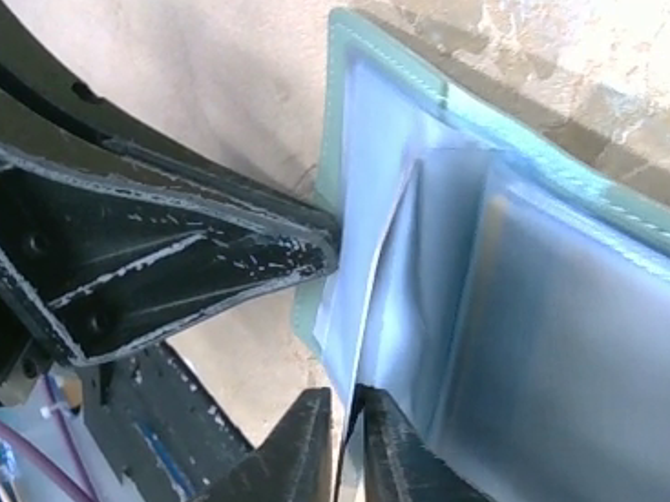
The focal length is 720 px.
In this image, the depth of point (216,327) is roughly 294mm.
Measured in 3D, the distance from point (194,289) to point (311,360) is 51mm.
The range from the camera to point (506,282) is 155mm.
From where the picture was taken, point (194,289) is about 207mm away.
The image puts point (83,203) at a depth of 192mm.
